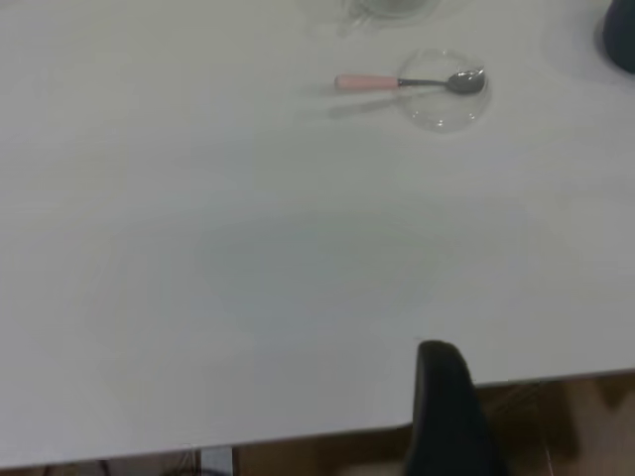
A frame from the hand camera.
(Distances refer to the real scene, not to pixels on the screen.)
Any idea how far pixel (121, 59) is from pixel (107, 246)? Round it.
19 cm
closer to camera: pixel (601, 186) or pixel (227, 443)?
pixel (227, 443)
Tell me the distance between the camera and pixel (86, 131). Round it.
56 cm
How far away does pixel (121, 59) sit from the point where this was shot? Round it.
59 cm
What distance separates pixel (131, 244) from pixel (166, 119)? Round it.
13 cm
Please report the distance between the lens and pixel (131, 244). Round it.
51 cm
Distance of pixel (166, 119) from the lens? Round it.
56 cm
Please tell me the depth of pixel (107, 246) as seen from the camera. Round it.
51 cm
